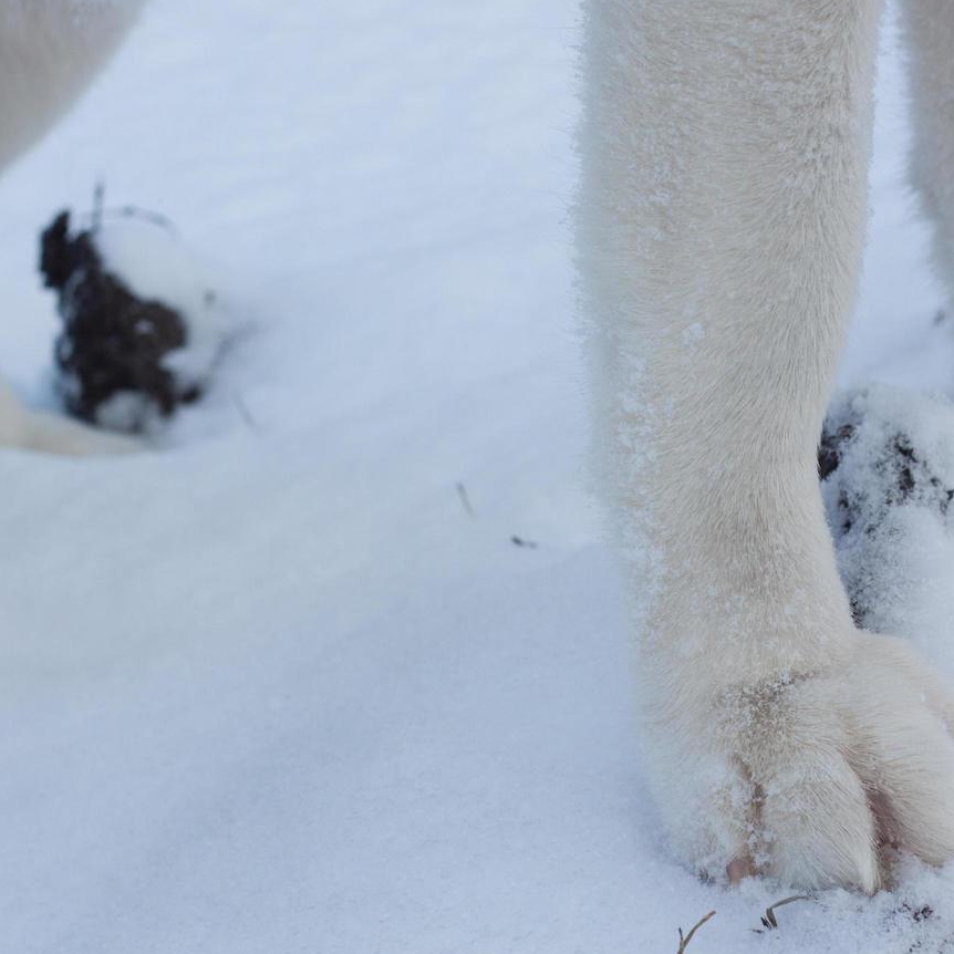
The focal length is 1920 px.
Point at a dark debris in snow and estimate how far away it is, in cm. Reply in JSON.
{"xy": [107, 331], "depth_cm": 83.2}
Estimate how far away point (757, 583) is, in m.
0.462
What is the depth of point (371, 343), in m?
0.825
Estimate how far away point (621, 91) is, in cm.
46.3
